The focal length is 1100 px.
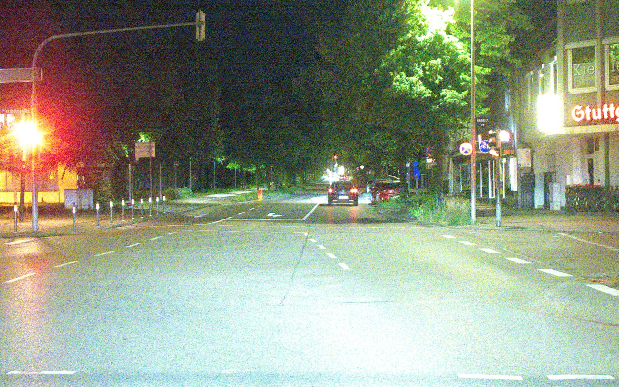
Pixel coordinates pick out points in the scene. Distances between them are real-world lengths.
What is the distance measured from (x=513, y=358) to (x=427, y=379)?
1433mm

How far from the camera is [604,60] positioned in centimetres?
4138

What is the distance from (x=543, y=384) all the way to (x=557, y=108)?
34715 mm

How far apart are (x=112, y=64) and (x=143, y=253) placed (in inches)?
1457

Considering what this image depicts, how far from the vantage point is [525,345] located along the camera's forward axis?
404 inches

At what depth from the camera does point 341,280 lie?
1670cm

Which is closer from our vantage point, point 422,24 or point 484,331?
point 484,331

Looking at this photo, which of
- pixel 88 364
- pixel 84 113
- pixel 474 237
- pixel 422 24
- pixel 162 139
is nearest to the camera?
pixel 88 364

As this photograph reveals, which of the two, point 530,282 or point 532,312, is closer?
point 532,312

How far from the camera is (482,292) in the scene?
596 inches

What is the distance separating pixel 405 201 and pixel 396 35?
15665mm

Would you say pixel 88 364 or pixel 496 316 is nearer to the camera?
pixel 88 364

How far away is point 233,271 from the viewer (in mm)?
18279

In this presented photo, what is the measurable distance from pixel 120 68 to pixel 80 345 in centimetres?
4883

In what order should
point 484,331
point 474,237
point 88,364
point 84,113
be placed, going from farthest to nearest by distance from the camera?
1. point 84,113
2. point 474,237
3. point 484,331
4. point 88,364

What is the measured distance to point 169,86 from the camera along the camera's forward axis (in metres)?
60.6

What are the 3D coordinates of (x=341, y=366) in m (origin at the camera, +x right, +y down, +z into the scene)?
(0.27, 1.42, 8.93)

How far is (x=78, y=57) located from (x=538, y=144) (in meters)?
25.6

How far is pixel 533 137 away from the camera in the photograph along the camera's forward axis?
51.2 metres

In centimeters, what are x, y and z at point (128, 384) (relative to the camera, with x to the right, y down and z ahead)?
(-132, 142, 813)

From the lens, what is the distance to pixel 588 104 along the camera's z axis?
40.1 m

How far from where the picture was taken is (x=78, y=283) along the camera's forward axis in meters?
15.9

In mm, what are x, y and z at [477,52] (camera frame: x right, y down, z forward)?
(6547, -5234, 42419)
